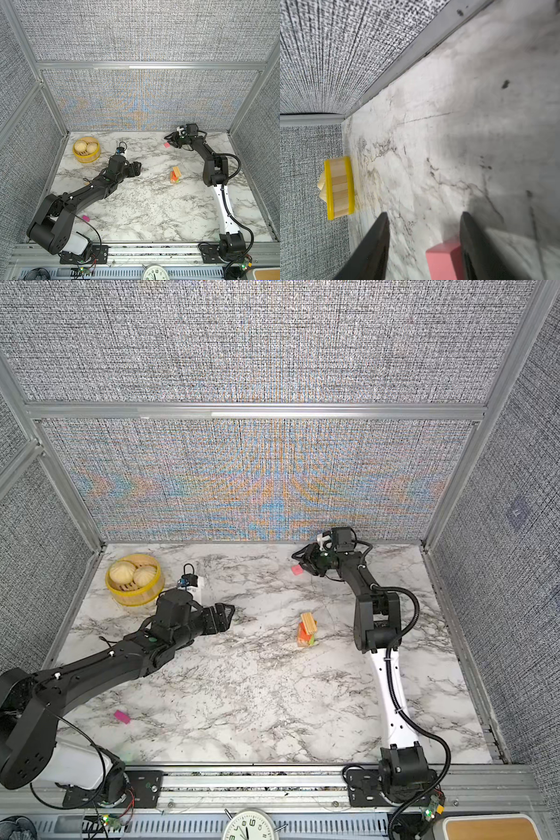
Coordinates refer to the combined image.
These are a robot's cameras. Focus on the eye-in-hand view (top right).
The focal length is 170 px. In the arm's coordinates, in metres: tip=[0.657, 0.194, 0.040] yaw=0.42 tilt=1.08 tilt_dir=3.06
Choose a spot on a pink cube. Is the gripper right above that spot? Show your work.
Pink cube: at (444, 262)
Going straight down, the gripper lands at: (454, 211)
Gap right in the image ≈ 0.007 m, ignoring height (the point only appears left of the landing spot because of the viewpoint)
Gap up in the image ≈ -0.019 m
Image right, in the arm's axes = (cos(yaw), sin(yaw)) = (cos(0.42), sin(0.42)) = (0.913, 0.408)
Image up, in the arm's axes = (-sin(yaw), cos(yaw)) = (-0.408, 0.913)
Move = gap right × image right + gap up × image up = 0.007 × (0.913, 0.408) + (-0.019) × (-0.408, 0.913) = (0.014, -0.014) m
New position = tip + move = (0.657, 0.194) + (0.014, -0.014) = (0.671, 0.180) m
Length of the move = √(0.014² + (-0.014)²) = 0.01980 m
Lined up (within 0.02 m)? 0.01980 < 0.02, so yes
